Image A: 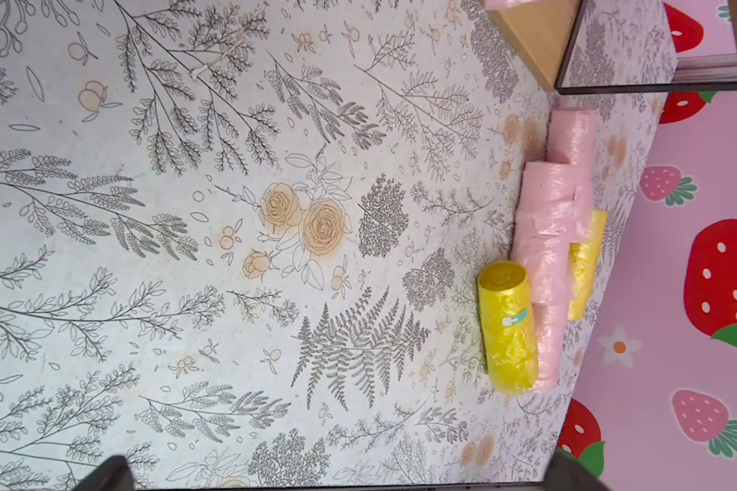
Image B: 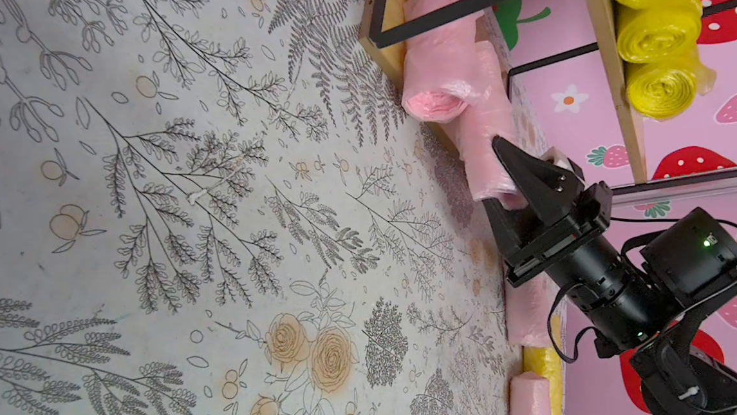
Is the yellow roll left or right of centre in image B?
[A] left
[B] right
[B]
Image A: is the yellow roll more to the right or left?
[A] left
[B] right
[B]
